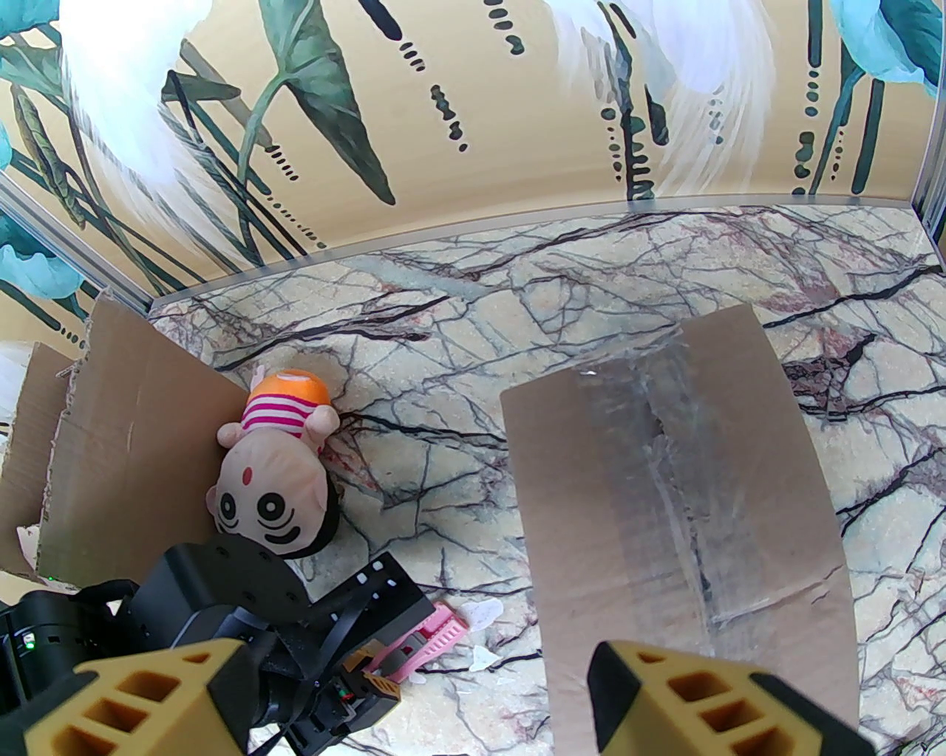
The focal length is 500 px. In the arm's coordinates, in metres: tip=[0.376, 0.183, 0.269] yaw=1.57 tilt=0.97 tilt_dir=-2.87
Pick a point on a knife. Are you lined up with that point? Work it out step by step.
Knife: pixel (436, 638)
Going straight down, the gripper lands at: (533, 610)
Offset right in the picture ≈ -0.100 m
Offset up in the picture ≈ -0.024 m
Picture right, in the arm's axes = (cos(yaw), sin(yaw)) = (cos(1.57), sin(1.57)) = (0.001, 1.000)
Picture up, in the arm's axes = (-sin(yaw), cos(yaw)) = (-1.000, 0.001)
Move = offset right · picture right + offset up · picture up = -0.100 · (0.001, 1.000) + (-0.024) · (-1.000, 0.001) = (0.024, -0.100) m
Goal = tip + move = (0.376, 0.183) + (0.024, -0.100) = (0.400, 0.083) m
Distance to move = √(0.024² + (-0.100)²) = 0.103 m
Lined up (within 0.02 m)? 0.103 ≥ 0.02, so no
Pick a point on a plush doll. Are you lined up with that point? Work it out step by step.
Plush doll: pixel (276, 472)
Going straight down, the gripper lands at: (533, 610)
Offset right in the picture ≈ -0.202 m
Offset up in the picture ≈ 0.100 m
Picture right, in the arm's axes = (cos(yaw), sin(yaw)) = (cos(1.57), sin(1.57)) = (0.001, 1.000)
Picture up, in the arm's axes = (-sin(yaw), cos(yaw)) = (-1.000, 0.001)
Move = offset right · picture right + offset up · picture up = -0.202 · (0.001, 1.000) + 0.100 · (-1.000, 0.001) = (-0.100, -0.202) m
Goal = tip + move = (0.376, 0.183) + (-0.100, -0.202) = (0.276, -0.019) m
Distance to move = √((-0.100)² + (-0.202)²) = 0.225 m
Lined up (within 0.02 m)? 0.225 ≥ 0.02, so no
